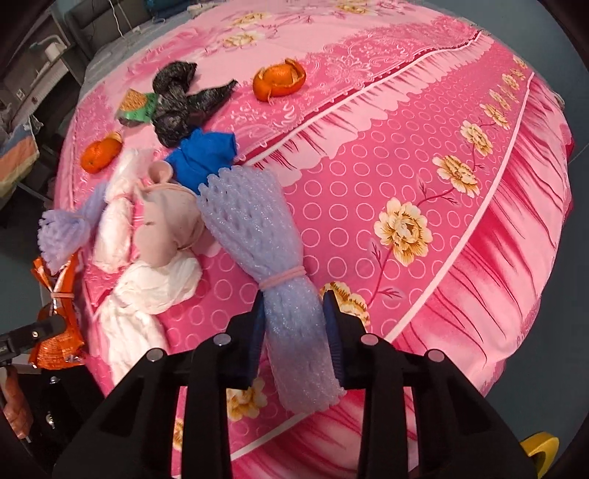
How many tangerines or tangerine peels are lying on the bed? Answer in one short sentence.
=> There are two.
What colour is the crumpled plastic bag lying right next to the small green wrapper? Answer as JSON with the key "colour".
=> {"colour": "black"}
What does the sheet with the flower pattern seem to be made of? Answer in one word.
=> Fabric
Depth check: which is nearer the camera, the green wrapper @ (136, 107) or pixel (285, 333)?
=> pixel (285, 333)
